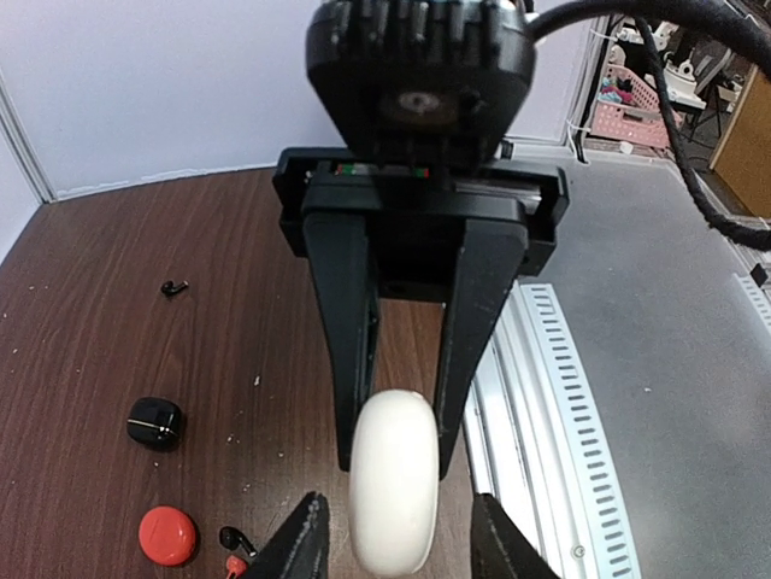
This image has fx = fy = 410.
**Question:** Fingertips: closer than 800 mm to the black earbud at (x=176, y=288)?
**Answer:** Yes.

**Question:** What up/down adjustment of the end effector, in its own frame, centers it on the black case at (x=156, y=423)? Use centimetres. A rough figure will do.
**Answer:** The up/down move of the end effector in its own frame that lines it up with the black case at (x=156, y=423) is 13 cm down.

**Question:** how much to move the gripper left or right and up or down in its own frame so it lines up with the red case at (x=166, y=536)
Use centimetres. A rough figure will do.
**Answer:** To line the gripper up with the red case at (x=166, y=536) in its own frame, it should move 18 cm to the left and 18 cm down.

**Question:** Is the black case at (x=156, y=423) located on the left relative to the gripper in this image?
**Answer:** Yes.

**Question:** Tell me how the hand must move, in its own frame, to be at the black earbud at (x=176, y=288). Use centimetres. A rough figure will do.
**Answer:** You'd move 26 cm to the left, 7 cm down and 32 cm forward.

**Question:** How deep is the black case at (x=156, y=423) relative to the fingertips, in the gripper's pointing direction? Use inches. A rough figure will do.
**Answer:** About 6 in along the axis.

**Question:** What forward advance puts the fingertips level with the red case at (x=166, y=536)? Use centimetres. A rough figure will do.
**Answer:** Approx. 8 cm.

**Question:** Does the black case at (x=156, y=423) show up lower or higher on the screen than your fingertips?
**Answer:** In the frame, the black case at (x=156, y=423) appears higher than the fingertips.

